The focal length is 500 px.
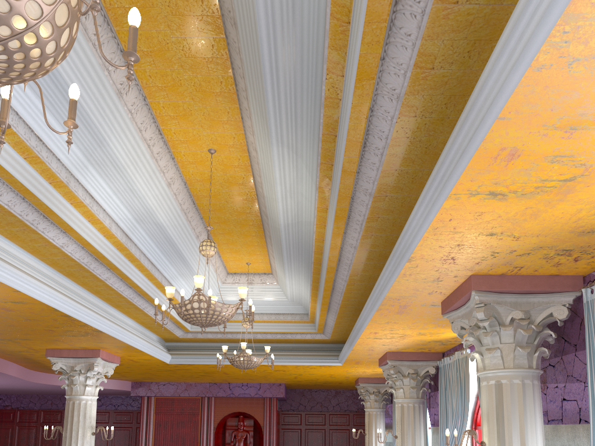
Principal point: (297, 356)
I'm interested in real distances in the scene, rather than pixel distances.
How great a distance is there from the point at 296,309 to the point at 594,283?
22.9 feet

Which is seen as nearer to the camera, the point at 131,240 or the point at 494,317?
the point at 494,317

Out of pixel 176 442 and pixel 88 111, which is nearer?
pixel 88 111

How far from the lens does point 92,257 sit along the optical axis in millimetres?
6235

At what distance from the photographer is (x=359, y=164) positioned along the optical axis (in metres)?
3.99

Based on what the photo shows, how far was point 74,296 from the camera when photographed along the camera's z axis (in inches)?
272

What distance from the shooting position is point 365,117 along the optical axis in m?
3.41

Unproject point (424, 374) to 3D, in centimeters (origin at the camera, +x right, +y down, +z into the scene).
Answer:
(244, 35, 956)

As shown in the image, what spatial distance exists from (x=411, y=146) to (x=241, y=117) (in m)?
2.26

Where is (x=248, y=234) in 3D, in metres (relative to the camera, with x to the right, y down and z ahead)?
(-0.81, -2.01, 8.21)

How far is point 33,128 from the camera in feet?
13.9

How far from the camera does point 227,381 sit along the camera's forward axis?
15840mm

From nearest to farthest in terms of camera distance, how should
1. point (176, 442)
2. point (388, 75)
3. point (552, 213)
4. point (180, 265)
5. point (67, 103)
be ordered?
point (388, 75) → point (552, 213) → point (67, 103) → point (180, 265) → point (176, 442)

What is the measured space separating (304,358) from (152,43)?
25.7ft

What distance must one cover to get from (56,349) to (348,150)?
25.3ft

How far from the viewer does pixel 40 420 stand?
18.3m

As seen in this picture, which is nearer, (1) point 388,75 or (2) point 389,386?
(1) point 388,75

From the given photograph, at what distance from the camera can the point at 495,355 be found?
16.1ft

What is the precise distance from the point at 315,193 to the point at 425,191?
2.21m

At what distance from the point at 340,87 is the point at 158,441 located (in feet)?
47.6

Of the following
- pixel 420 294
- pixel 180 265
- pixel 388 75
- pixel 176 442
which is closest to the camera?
pixel 388 75

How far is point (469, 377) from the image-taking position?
27.8ft

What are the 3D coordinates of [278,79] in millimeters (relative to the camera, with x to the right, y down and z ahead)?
(-150, -2145, 3846)
